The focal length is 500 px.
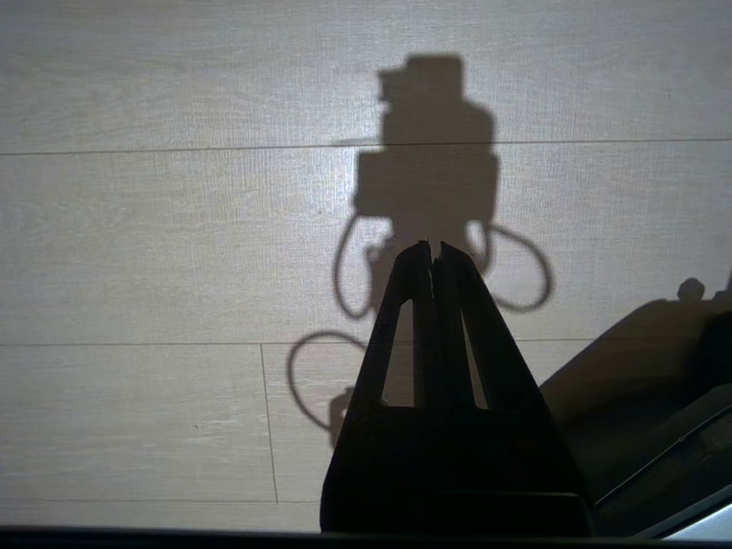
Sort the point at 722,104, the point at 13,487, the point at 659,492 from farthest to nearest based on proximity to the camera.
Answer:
the point at 13,487, the point at 722,104, the point at 659,492

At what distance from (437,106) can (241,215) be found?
212 millimetres

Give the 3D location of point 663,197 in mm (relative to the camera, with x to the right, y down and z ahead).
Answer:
(282, -73, 460)

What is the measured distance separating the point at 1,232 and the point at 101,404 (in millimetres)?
205

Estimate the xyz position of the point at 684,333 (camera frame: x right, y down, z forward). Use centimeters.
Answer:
(32.4, 6.0, 49.1)

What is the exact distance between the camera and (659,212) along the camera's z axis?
0.464 metres

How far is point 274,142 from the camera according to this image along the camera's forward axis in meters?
0.471

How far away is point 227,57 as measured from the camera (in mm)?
455

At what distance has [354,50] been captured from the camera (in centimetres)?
44.7

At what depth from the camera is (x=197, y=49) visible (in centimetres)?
45.6

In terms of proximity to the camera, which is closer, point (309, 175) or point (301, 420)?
point (309, 175)

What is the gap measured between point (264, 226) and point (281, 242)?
0.075 feet

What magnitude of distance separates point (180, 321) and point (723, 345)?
528 millimetres

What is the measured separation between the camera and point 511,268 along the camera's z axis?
1.597 ft

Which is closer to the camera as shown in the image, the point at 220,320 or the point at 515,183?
the point at 515,183

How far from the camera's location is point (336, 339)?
20.34 inches

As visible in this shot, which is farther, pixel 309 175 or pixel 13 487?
pixel 13 487

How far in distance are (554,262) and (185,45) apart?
39.8 cm

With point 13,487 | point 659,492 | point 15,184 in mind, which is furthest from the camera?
point 13,487

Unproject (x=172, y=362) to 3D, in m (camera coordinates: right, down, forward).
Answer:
(-0.205, 0.094, 0.538)

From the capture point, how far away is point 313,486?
56.9 cm

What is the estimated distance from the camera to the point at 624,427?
0.463 m

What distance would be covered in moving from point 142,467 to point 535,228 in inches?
19.99
